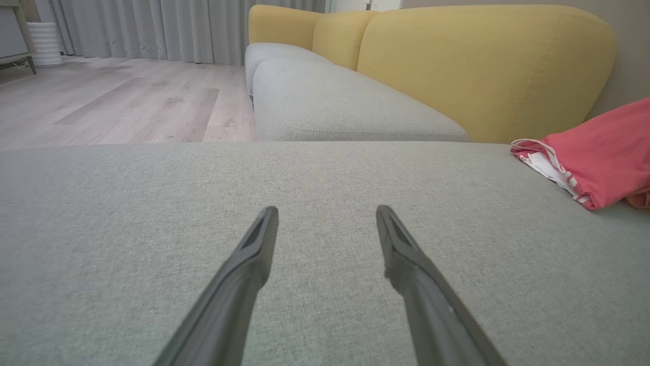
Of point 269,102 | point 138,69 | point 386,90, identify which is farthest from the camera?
point 138,69

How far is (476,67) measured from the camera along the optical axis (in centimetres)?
74.5

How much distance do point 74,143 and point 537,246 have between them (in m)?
1.52

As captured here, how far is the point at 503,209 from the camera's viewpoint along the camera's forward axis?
0.27 meters

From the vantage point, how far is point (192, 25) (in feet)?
9.31

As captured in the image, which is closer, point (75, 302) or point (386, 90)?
point (75, 302)

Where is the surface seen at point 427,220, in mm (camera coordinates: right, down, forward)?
(95, 35, 232)

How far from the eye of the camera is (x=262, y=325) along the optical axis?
13.6 cm

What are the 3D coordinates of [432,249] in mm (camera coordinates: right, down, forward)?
(88, 54, 202)

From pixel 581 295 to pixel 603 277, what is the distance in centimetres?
4.6

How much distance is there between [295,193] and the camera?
0.25m

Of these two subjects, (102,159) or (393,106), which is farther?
(393,106)

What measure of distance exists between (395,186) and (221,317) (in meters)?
0.24

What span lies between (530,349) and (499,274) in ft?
0.18

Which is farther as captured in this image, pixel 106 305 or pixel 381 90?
pixel 381 90

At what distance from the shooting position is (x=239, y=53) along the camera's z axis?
310.9cm

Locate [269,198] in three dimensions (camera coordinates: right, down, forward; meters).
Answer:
(-0.051, 0.015, 0.233)

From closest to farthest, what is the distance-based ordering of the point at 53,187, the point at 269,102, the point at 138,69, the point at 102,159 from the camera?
the point at 53,187
the point at 102,159
the point at 269,102
the point at 138,69

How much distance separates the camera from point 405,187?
28.0 centimetres

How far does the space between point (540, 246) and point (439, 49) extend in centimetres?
87.8

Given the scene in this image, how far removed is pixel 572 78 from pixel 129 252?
0.93m

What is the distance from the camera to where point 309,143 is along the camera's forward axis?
375 millimetres

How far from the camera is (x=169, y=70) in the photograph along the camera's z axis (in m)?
2.47
